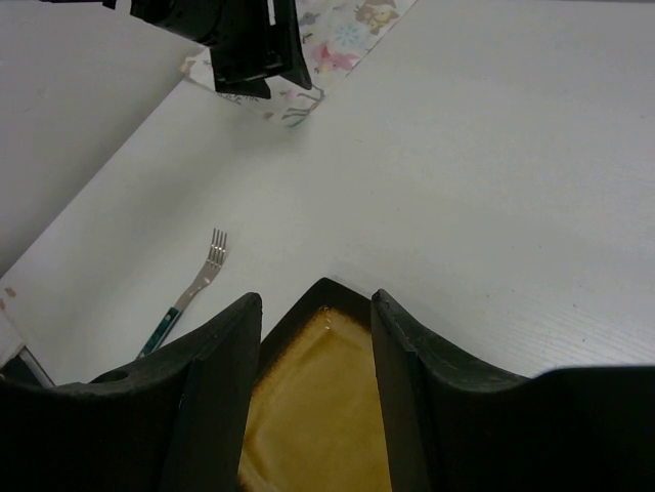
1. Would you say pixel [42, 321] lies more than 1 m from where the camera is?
No.
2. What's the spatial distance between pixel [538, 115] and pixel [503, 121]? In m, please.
About 0.034 m.
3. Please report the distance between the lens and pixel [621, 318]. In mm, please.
293 mm or so.
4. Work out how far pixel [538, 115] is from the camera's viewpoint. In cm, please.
About 40.7 cm.
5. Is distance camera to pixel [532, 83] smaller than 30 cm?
No.
